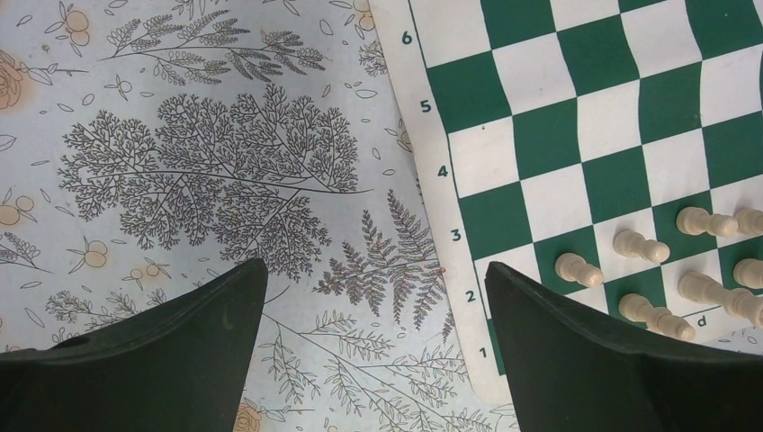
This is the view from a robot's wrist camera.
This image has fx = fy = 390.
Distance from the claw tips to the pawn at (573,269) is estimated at 12.6 centimeters.
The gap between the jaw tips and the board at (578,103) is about 15.1 centimeters.
